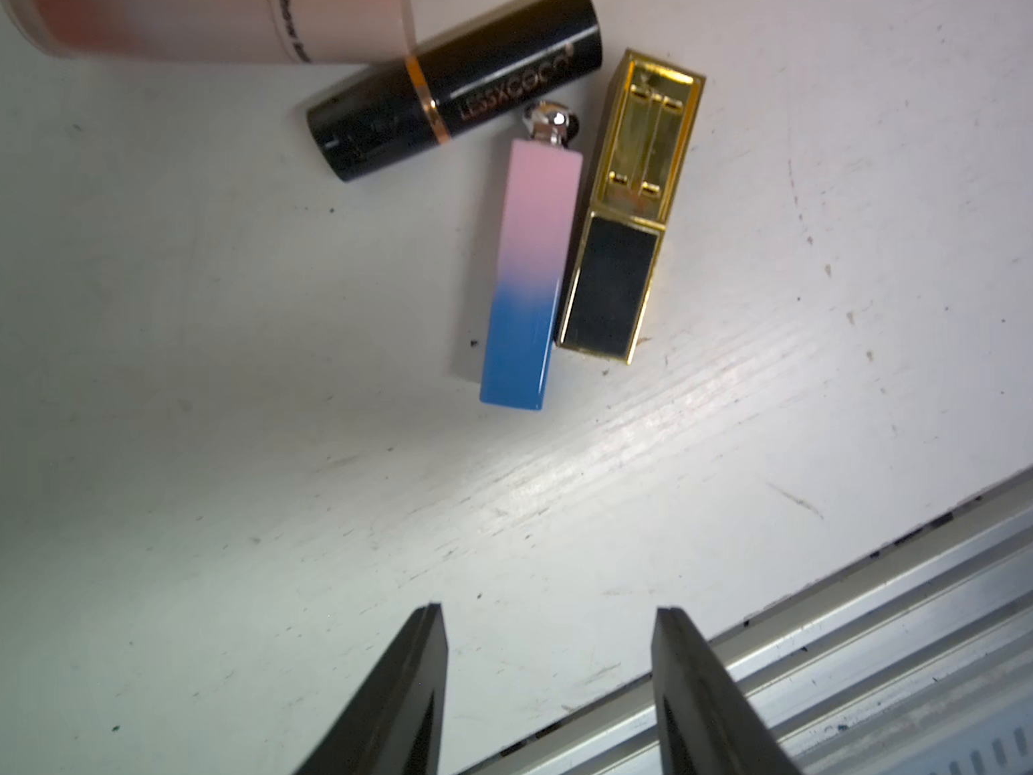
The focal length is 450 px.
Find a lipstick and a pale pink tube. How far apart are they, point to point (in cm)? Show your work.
Lipstick: at (450, 88), depth ≈ 11.6 cm
Pale pink tube: at (174, 21), depth ≈ 11.0 cm
Difference across the image ≈ 6.8 cm
Depth difference = 11.6 - 11.0 = 0.6 cm
Straight-line distance = √(difference across the image² + depth difference²) = √(6.8² + 0.6²) = 6.8 cm
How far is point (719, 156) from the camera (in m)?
0.143
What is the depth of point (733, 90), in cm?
13.9
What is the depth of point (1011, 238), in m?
0.158
